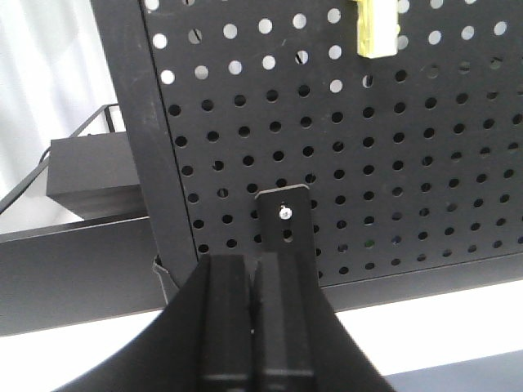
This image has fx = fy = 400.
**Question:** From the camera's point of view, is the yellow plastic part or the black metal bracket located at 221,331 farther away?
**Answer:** the yellow plastic part

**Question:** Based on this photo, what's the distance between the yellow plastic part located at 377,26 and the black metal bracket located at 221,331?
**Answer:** roughly 149 mm

